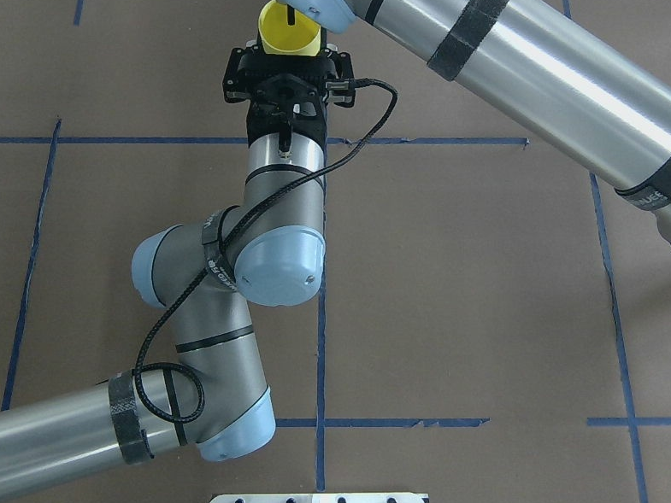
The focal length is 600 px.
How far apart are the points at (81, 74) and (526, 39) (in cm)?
76.4
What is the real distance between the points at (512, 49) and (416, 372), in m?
0.504
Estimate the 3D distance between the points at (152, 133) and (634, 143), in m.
0.697
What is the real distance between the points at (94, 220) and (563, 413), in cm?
68.7
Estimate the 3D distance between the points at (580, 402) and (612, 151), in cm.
48.5
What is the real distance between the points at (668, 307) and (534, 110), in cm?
55.8
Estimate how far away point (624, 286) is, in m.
0.821
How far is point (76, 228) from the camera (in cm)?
84.5
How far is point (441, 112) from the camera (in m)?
0.917
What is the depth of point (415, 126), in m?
0.905
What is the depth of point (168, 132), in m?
0.898
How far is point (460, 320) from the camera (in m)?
0.801
